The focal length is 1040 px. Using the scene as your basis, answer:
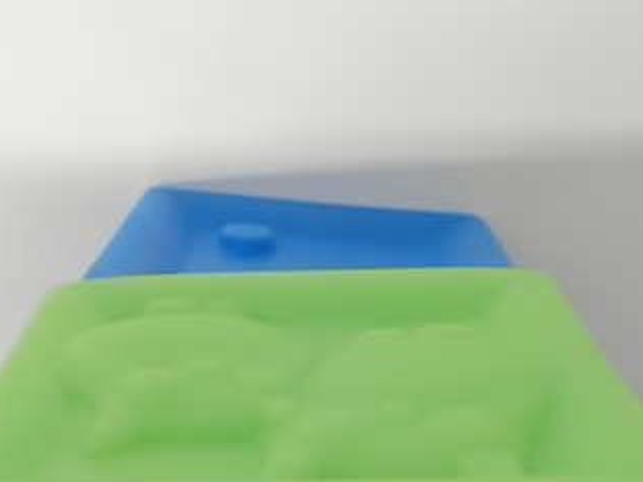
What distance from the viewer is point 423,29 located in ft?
0.524

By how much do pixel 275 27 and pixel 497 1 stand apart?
0.110ft

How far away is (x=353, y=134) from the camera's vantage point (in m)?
0.163

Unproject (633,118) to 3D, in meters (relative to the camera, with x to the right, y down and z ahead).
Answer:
(0.048, -0.019, 0.163)

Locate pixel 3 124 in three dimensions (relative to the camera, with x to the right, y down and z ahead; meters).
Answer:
(-0.049, -0.018, 0.163)

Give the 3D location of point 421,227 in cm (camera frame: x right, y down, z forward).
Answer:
(1.5, -0.2, 16.0)

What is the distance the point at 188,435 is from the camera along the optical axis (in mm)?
81

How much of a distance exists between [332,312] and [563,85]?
79 millimetres

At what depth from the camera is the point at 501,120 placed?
0.534 ft

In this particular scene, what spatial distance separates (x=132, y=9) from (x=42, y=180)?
3.0 cm

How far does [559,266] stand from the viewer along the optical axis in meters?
0.168

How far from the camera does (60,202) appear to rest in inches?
6.55

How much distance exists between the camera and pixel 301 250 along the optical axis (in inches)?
5.95

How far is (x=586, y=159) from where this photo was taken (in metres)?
0.164

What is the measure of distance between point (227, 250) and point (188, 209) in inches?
0.55

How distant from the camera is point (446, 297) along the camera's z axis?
0.331ft

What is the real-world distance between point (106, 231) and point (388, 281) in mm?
77
